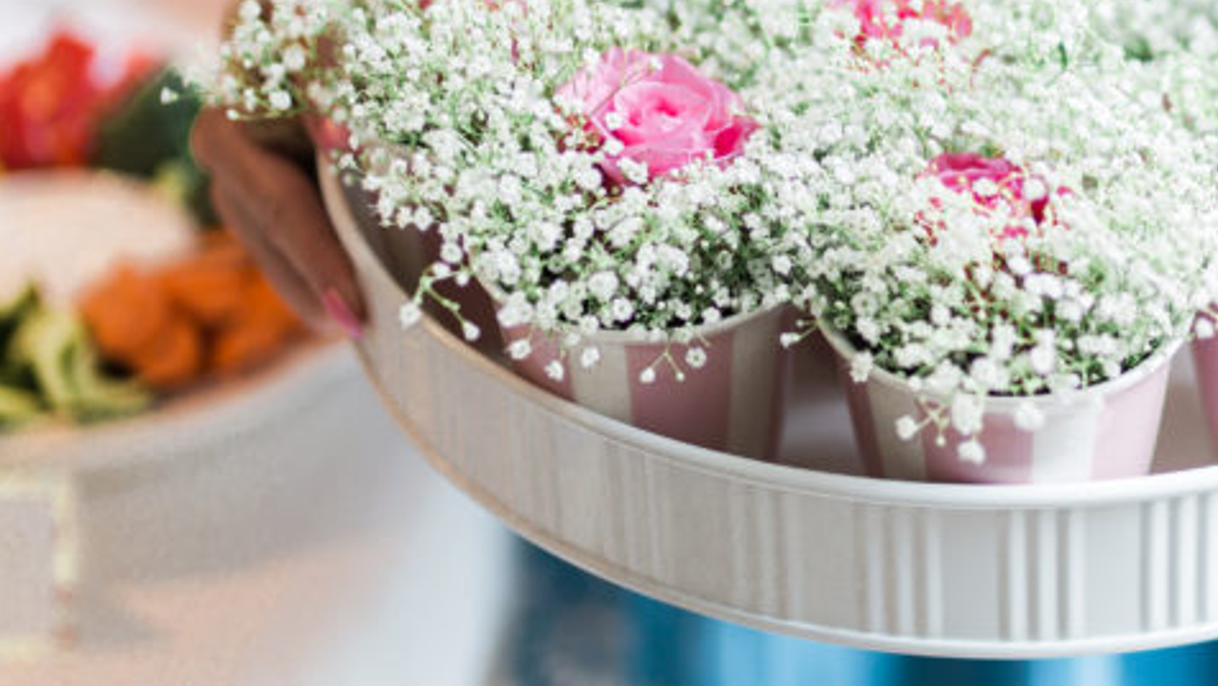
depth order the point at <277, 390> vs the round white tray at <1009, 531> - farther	The point at <277, 390>
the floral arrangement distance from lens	103.2 centimeters
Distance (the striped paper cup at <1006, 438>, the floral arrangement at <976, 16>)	12.7 centimeters
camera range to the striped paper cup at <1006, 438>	98.2 centimeters
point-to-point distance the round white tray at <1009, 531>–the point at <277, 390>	45.4 centimeters
